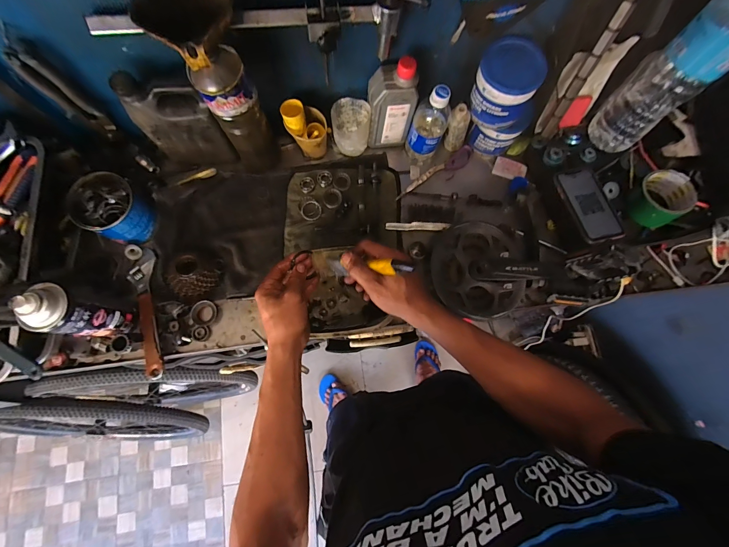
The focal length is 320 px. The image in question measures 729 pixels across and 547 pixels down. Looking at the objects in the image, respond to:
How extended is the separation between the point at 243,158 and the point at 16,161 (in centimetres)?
34.2

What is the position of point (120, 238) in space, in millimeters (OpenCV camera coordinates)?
(-428, -61, 563)

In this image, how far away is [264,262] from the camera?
0.600 m

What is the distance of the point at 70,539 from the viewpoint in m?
1.200

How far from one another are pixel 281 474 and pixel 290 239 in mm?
384

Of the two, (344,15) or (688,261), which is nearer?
(344,15)

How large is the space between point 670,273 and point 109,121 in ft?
3.533

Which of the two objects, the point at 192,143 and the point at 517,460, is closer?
the point at 517,460

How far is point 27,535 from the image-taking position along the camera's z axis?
1186 mm

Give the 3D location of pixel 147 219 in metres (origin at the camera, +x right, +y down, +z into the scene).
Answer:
(-0.396, -0.098, 0.584)

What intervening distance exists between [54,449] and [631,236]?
201.4cm

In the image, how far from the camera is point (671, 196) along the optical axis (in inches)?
22.85

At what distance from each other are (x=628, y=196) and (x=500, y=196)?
0.712 ft

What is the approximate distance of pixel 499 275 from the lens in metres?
0.566

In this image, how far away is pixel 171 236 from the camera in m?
0.603

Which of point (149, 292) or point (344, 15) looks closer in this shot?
point (344, 15)

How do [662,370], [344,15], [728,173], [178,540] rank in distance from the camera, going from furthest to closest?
[178,540]
[662,370]
[728,173]
[344,15]

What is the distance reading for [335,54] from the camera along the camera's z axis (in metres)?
0.510

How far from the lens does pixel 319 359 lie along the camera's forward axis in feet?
4.449

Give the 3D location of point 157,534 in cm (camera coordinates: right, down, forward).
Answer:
(-78.3, 98.8, 121.3)

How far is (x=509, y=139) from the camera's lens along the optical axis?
2.074 ft

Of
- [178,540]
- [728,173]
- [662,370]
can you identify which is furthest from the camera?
[178,540]

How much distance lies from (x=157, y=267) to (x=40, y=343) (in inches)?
7.82
